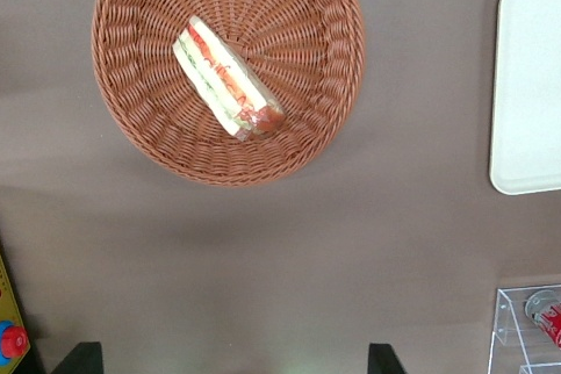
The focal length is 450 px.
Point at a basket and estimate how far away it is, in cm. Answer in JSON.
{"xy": [129, 95], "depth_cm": 51.8}
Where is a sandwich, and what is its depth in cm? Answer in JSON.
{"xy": [225, 80], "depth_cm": 45.2}
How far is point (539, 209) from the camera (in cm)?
60.8
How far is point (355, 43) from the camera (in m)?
0.48
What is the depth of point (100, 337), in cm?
68.3
